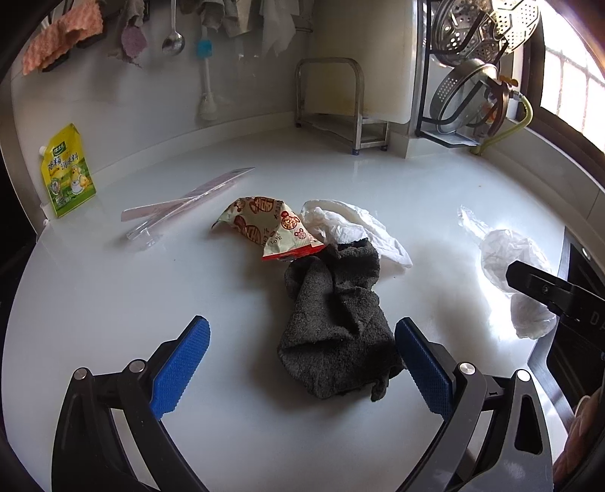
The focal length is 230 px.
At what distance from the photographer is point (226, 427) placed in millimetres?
102

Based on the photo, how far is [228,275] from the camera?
18.4cm

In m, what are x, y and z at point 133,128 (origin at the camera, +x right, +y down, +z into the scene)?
(-0.342, -0.251, 0.324)

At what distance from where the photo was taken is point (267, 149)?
385 millimetres

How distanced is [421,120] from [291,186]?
0.273 meters

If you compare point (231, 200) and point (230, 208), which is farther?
point (231, 200)

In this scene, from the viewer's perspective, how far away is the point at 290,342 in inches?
4.31

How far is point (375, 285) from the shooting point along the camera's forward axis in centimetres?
17.5

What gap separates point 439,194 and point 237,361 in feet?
1.031

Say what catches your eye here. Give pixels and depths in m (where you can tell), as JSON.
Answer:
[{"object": "yellow pouch", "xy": [68, 170]}, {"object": "long clear wrapper", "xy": [181, 202]}, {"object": "crumpled white paper", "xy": [351, 226], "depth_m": 0.178}, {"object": "printed snack packet", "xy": [264, 226], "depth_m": 0.198}, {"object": "grey sock", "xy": [336, 325], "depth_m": 0.115}]

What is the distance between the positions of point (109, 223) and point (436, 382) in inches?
15.32

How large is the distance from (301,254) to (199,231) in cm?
12.8

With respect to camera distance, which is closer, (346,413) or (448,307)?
(346,413)

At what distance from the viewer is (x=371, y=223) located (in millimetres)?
185

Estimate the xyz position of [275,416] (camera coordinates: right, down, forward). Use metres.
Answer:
(-0.016, 0.094, 0.109)

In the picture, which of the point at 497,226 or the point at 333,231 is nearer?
the point at 333,231

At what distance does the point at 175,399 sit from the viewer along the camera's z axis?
66mm

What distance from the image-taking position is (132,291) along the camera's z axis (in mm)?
170
